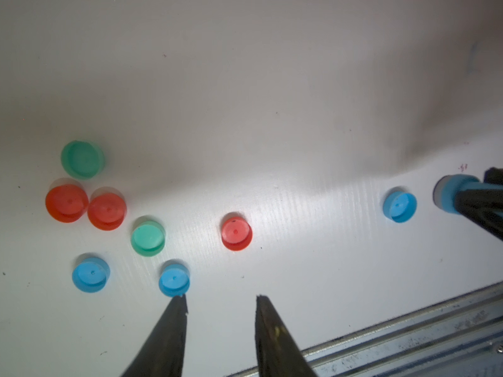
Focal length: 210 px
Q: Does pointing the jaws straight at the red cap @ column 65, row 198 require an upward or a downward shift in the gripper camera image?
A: up
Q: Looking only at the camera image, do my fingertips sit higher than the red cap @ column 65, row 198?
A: no
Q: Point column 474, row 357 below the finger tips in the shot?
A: yes
